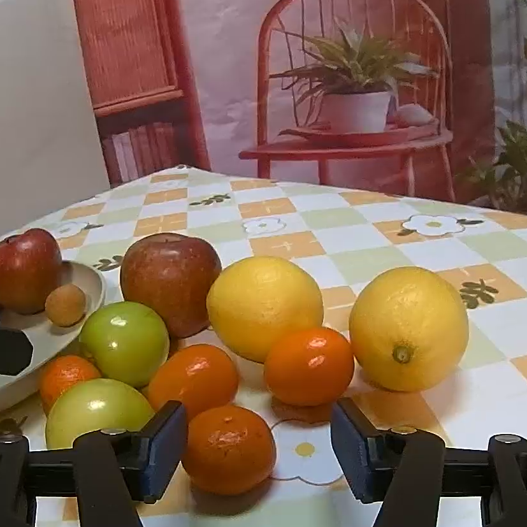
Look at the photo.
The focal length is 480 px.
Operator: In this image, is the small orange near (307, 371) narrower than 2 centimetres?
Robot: No.
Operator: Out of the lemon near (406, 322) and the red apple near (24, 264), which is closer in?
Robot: lemon
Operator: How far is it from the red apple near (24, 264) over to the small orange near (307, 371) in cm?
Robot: 21.6
